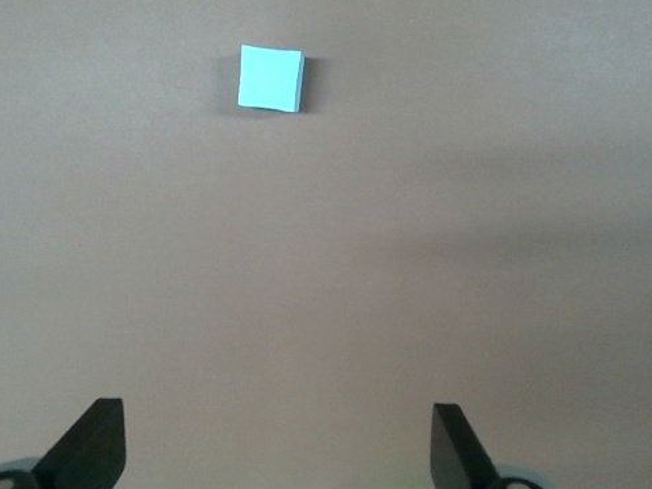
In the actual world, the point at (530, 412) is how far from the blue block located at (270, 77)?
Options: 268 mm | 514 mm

514 mm

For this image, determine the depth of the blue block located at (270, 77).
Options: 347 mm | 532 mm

532 mm

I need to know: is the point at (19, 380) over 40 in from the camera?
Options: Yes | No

No

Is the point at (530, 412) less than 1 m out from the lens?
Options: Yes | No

Yes

